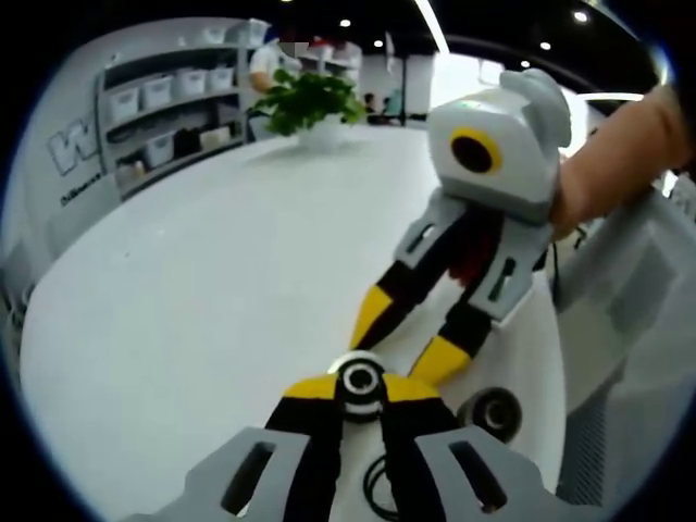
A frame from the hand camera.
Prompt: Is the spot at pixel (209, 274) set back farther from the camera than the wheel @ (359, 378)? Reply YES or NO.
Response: YES

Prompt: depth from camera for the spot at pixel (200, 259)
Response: 24.1cm

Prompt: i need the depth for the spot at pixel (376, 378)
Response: 12.1cm

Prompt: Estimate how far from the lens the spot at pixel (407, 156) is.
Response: 64.7cm

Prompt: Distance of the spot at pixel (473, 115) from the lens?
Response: 7.7cm

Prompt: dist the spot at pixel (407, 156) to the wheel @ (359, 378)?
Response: 68.3cm

